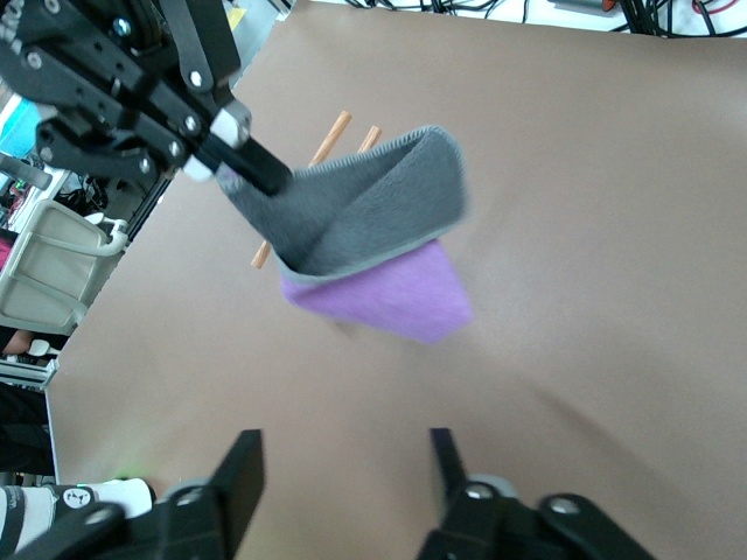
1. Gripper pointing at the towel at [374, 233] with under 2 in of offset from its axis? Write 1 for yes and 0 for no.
0
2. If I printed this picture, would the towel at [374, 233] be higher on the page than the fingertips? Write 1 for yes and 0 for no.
1.
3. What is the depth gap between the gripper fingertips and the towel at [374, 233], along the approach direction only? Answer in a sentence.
The towel at [374, 233] lies ahead of the gripper tips, along the gripper axis, by 0.094 m.
